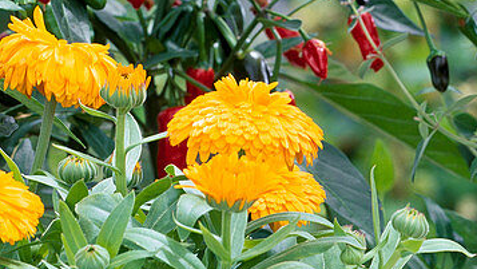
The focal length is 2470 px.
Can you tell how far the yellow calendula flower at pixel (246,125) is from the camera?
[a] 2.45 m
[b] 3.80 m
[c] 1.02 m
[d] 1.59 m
[c]

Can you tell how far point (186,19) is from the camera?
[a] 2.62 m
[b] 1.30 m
[b]

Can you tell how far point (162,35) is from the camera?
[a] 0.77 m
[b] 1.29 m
[b]

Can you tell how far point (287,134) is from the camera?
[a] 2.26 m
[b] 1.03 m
[b]

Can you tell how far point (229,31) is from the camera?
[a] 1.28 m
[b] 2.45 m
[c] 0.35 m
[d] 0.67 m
[a]

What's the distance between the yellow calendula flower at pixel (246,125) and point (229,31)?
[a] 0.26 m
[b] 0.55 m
[a]

